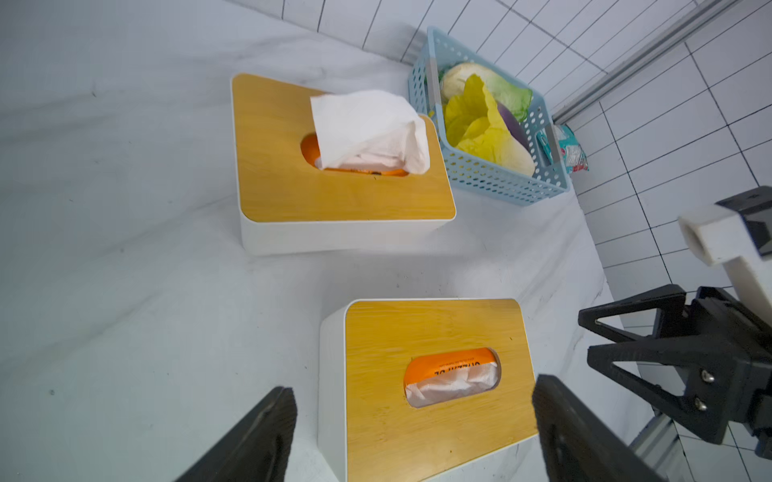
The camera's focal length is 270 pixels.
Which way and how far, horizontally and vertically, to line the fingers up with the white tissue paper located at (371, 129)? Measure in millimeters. 22 to the left; 66 up
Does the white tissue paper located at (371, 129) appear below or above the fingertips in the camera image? Above.
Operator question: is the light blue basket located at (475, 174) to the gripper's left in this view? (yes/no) No.
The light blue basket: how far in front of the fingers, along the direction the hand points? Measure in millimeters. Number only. 350
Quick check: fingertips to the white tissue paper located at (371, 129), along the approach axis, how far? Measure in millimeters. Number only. 165
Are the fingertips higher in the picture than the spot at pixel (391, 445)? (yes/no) Yes.
